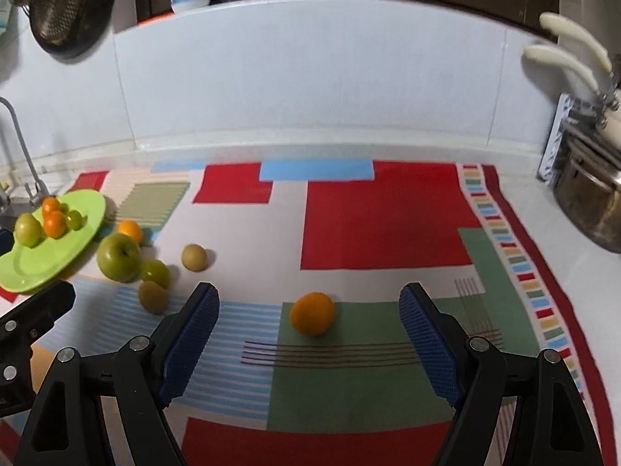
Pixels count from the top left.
Which of the two, the large green apple @ column 119, row 255 or the orange @ column 313, row 313, is further from the camera?
=> large green apple
Planning a pinch grasp: is the orange @ column 313, row 313 narrower than the 2.1 in finger gap?
=> Yes.
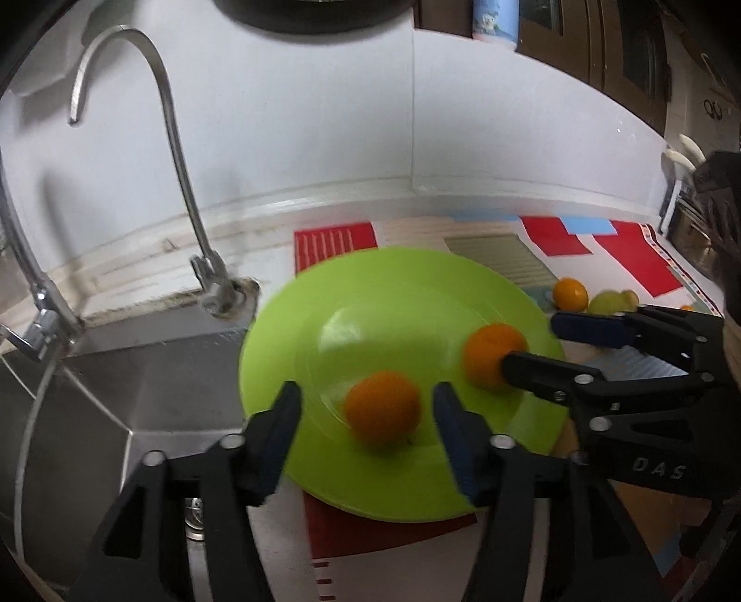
Which of the two, the green plate @ column 359, row 314 or the orange @ column 382, row 408, is further from the camera?
=> green plate
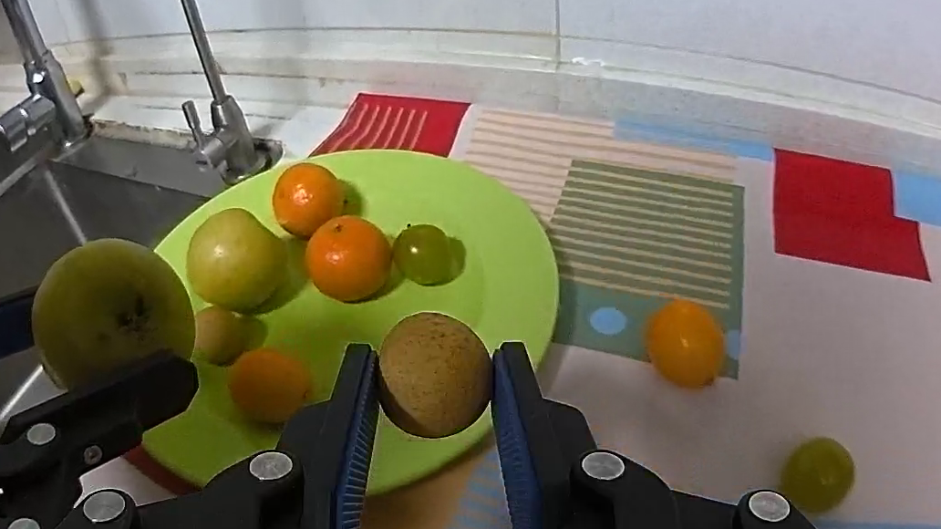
Which of the two, the orange @ column 346, row 257 or the curved faucet @ column 231, row 146, is further from the camera?
=> curved faucet
